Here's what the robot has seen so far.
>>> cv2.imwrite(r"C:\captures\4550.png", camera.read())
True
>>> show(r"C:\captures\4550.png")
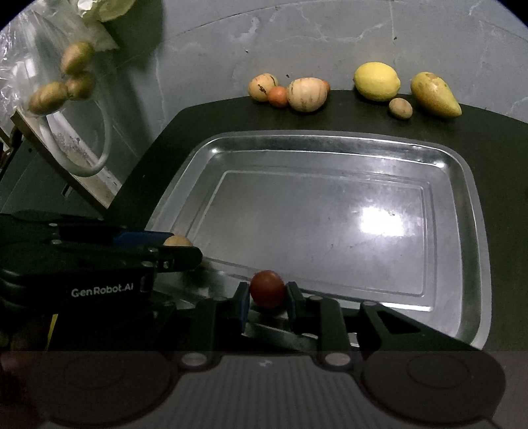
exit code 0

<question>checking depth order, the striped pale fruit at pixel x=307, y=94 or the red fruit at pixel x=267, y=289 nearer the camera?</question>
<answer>The red fruit</answer>
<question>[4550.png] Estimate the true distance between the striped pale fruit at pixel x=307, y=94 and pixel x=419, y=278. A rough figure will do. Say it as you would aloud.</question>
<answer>Eight inches</answer>
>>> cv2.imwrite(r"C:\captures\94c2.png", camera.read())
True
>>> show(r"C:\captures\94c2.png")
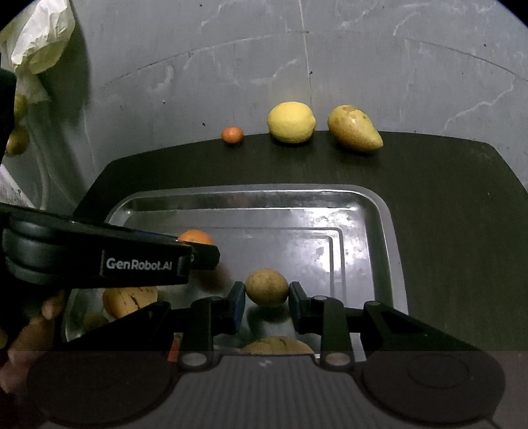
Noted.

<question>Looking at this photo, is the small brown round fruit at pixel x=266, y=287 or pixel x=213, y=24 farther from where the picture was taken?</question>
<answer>Pixel x=213, y=24</answer>
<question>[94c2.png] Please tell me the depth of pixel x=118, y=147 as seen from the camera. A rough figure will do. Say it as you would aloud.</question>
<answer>Fourteen inches</answer>
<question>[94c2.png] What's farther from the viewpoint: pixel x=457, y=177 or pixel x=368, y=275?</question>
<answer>Pixel x=457, y=177</answer>
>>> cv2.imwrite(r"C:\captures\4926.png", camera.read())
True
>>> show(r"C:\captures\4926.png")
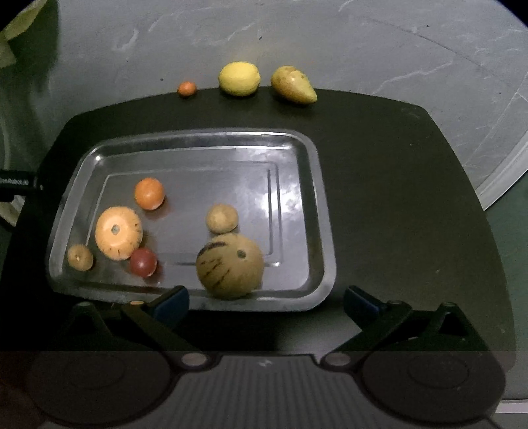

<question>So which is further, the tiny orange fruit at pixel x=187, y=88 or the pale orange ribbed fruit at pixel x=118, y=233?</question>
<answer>The tiny orange fruit</answer>
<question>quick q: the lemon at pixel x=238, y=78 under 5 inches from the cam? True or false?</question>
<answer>False</answer>
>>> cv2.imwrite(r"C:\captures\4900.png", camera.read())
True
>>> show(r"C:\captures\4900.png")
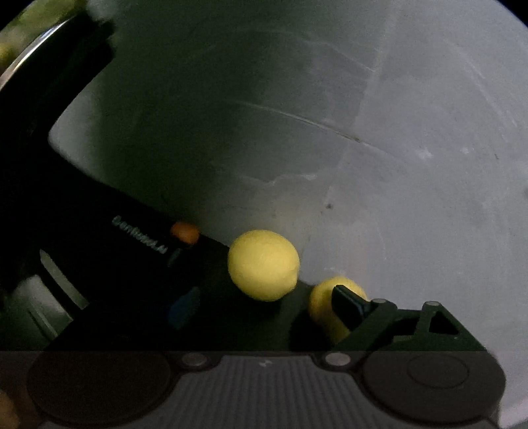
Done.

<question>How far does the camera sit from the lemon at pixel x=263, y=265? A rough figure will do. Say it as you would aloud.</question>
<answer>Six inches</answer>
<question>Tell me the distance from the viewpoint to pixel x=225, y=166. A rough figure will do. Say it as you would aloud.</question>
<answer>Eight inches</answer>
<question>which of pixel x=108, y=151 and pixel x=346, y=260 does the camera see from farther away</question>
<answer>Pixel x=108, y=151</answer>
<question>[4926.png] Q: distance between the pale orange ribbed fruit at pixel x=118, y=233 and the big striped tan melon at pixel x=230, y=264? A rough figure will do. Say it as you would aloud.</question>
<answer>Four inches</answer>
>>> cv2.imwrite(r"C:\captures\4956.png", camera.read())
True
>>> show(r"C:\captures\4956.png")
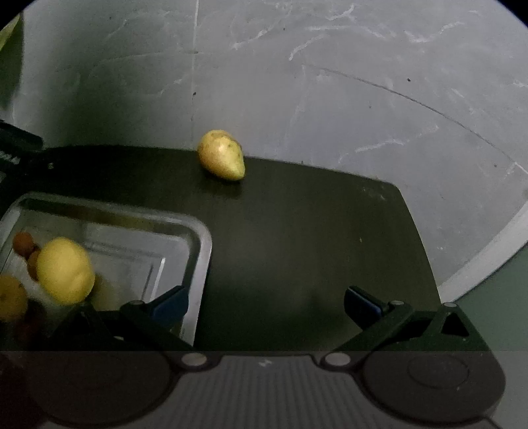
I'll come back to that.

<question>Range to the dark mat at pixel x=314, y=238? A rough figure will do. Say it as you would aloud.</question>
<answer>Ten inches</answer>
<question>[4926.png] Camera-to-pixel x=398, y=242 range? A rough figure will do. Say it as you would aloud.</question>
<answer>Nine inches</answer>
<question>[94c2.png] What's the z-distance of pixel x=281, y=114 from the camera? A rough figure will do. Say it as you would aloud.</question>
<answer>Ten inches</answer>
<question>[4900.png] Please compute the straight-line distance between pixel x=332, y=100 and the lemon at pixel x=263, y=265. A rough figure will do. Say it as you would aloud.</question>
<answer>Five inches</answer>
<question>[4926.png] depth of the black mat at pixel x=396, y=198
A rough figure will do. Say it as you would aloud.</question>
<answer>Ten inches</answer>
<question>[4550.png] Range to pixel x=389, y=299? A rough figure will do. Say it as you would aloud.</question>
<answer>Six inches</answer>
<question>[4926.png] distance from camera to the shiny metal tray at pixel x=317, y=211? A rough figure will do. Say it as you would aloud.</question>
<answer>Nine inches</answer>
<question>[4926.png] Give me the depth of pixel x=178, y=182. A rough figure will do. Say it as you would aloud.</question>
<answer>Ten inches</answer>
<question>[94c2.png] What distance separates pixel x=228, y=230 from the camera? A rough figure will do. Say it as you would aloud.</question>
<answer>Nine inches</answer>
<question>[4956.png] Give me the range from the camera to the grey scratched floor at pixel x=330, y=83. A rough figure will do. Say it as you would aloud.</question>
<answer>Ten inches</answer>
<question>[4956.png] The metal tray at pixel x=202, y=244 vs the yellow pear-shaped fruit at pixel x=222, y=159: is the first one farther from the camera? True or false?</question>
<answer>False</answer>
